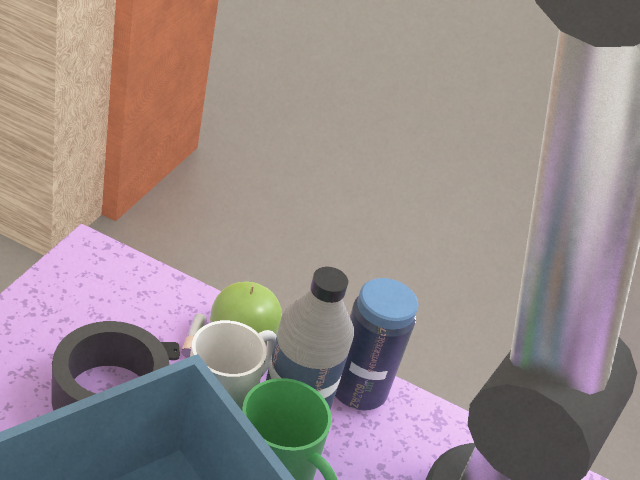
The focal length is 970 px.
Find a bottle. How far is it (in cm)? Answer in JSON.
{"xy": [315, 335], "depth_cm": 82.0}
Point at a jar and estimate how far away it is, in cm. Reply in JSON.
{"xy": [377, 342], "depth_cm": 88.9}
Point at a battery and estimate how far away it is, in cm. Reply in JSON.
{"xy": [192, 330], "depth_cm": 97.6}
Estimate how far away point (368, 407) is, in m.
0.95
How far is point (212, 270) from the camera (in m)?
2.10
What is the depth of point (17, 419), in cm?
87.2
